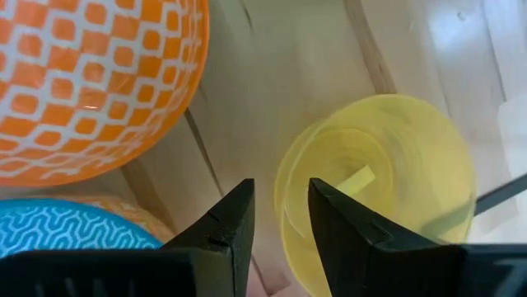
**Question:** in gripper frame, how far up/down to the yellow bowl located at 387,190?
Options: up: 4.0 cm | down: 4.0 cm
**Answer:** down: 4.0 cm

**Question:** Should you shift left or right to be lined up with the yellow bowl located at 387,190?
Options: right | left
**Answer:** right

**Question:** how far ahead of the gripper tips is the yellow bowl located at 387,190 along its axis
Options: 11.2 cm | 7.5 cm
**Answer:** 7.5 cm

